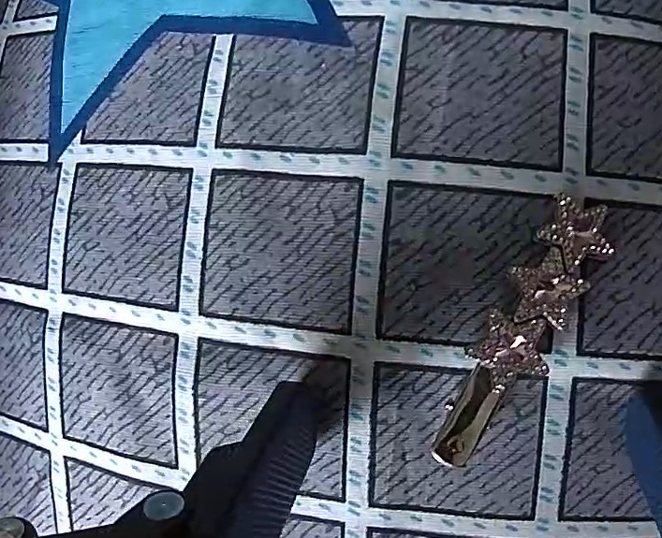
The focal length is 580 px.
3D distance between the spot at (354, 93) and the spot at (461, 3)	33 millimetres
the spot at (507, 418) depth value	117 millimetres
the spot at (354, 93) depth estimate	126 millimetres
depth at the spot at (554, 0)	116 millimetres
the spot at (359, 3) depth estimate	127 millimetres
